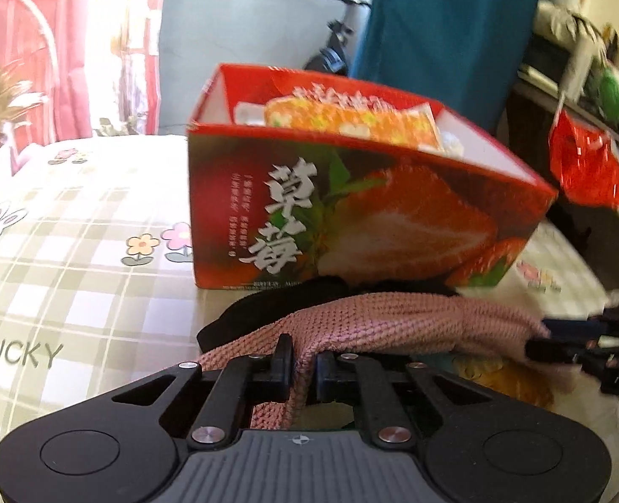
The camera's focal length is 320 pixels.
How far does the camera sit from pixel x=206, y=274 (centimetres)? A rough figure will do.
I'd estimate 22 centimetres.
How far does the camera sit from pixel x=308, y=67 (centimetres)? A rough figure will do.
I'd estimate 165 centimetres.
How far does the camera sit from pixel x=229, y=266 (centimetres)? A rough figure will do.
I'd estimate 22 centimetres.
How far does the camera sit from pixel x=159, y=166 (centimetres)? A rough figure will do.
I'd estimate 35 centimetres.
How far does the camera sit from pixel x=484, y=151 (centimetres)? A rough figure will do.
I'd estimate 31 centimetres.
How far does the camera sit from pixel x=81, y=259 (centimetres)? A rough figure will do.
I'd estimate 22 centimetres.
